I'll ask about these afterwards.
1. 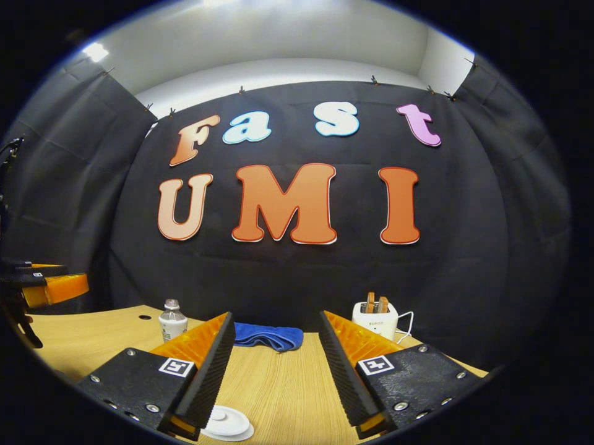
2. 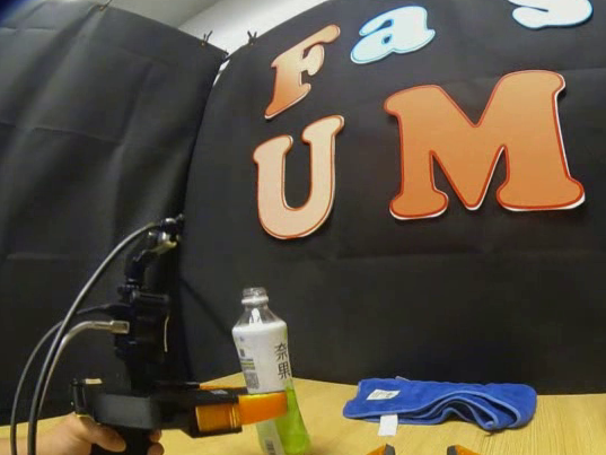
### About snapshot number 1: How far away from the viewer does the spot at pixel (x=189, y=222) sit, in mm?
670

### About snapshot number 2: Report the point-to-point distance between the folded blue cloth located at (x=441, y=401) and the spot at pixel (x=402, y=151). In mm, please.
521

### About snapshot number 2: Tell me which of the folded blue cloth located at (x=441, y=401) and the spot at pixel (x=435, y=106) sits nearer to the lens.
folded blue cloth located at (x=441, y=401)

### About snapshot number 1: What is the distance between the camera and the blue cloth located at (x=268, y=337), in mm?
476

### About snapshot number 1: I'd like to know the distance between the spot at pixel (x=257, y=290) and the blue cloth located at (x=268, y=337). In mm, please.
193

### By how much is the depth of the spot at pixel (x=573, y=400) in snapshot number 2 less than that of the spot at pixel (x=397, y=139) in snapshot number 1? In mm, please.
221

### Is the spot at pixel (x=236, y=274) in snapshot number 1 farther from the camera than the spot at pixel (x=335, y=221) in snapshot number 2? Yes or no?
no

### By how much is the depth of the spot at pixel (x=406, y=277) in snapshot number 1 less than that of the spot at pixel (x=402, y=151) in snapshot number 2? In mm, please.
141

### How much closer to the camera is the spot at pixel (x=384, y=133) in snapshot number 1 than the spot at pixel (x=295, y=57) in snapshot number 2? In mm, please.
353

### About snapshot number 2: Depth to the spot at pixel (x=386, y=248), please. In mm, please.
679

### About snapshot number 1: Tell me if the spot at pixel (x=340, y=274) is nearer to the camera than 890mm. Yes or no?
yes

